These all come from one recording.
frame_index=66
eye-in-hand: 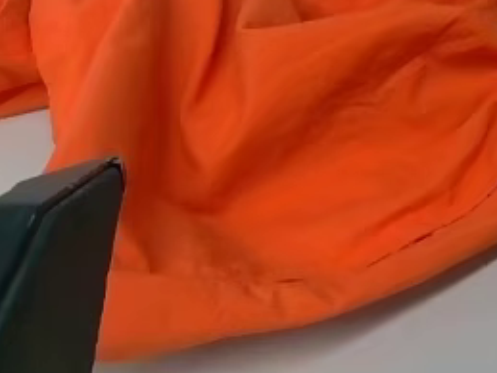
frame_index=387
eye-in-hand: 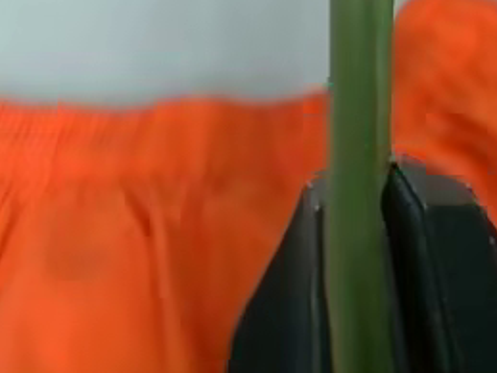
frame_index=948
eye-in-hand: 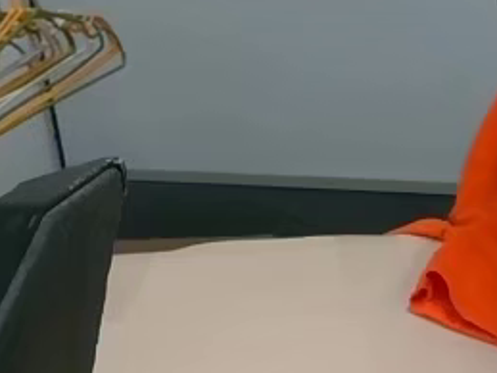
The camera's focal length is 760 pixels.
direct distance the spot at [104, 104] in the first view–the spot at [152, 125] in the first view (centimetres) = 2.1
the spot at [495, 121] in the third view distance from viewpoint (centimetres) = 61.0
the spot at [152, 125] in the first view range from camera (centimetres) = 31.0
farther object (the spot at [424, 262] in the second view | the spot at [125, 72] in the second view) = spot at [125, 72] in the second view
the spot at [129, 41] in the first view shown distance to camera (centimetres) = 31.9
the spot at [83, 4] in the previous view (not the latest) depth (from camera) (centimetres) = 27.9
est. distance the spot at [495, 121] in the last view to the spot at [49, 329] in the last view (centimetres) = 58.1
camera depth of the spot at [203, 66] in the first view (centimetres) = 32.1
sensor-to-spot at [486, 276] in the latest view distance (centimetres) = 58.7
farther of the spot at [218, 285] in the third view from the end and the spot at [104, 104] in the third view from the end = spot at [104, 104] in the third view from the end
